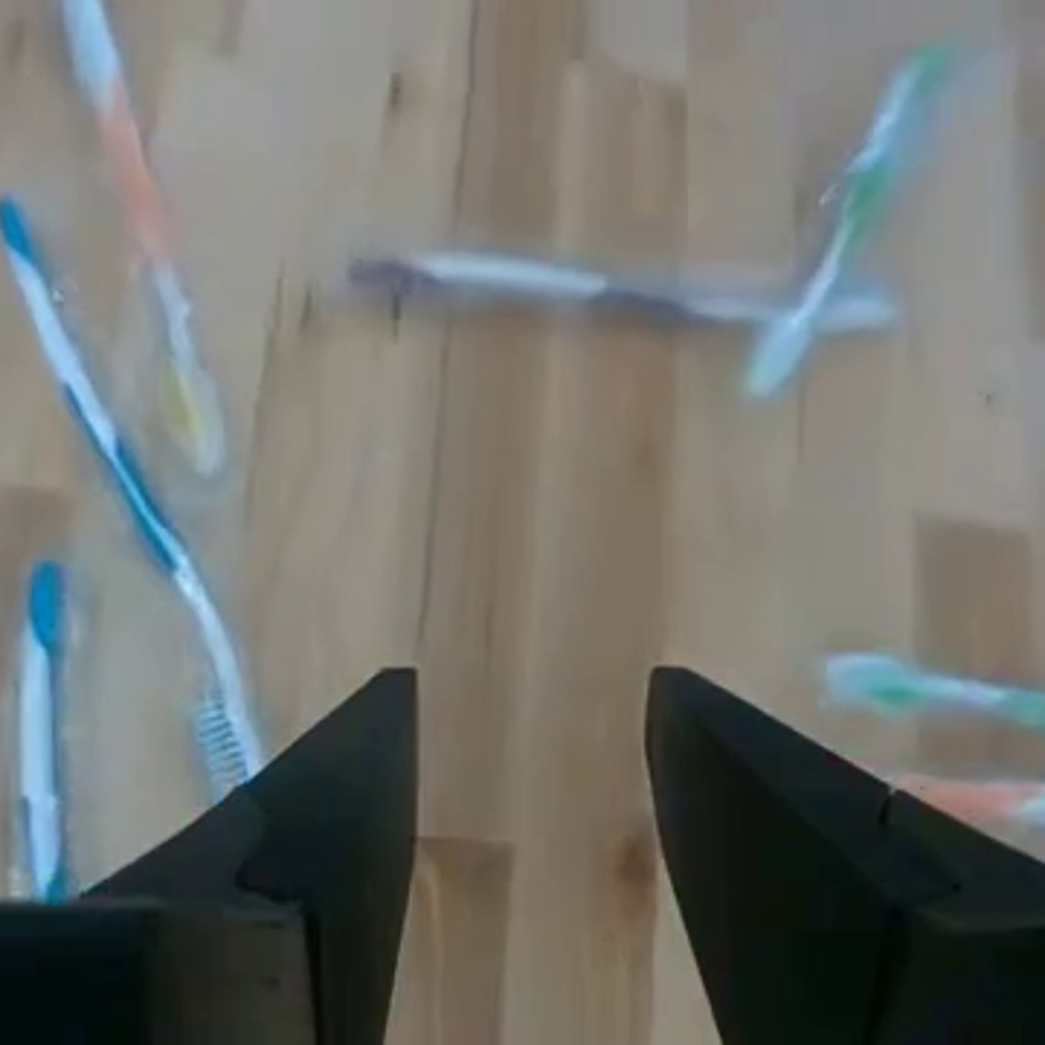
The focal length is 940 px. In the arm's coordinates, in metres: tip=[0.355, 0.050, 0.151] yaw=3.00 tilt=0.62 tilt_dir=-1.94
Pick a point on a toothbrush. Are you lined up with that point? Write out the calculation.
Toothbrush: at (195, 410)
Where the gripper would land if it went straight down: (410, 741)
Error right in the image ≈ -0.064 m
Error up in the image ≈ 0.094 m
Image right, in the arm's axes = (cos(yaw), sin(yaw)) = (cos(3.00), sin(3.00)) = (-0.990, 0.141)
Image up, in the arm's axes = (-sin(yaw), cos(yaw)) = (-0.141, -0.990)
Move = error right · image right + error up · image up = -0.064 · (-0.990, 0.141) + 0.094 · (-0.141, -0.990) = (0.050, -0.102) m
Target = tip + move = (0.355, 0.050) + (0.050, -0.102) = (0.405, -0.052) m
Length of the move = √(0.050² + (-0.102)²) = 0.114 m
Lined up (within 0.02 m)? 0.114 ≥ 0.02, so no
